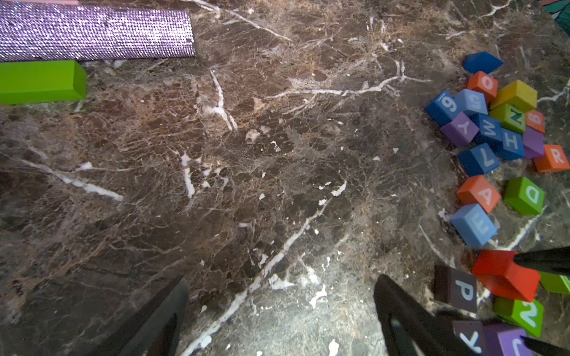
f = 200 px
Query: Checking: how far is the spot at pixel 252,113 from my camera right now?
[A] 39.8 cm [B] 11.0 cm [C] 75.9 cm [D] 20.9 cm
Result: [D]
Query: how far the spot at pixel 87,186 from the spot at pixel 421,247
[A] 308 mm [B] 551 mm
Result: [A]
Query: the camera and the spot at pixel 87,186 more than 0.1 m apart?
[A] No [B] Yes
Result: [B]
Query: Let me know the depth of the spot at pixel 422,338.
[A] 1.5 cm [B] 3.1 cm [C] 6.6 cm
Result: [C]
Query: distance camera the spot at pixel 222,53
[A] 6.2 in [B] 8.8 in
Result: [B]
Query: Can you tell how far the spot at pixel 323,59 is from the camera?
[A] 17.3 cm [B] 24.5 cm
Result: [B]
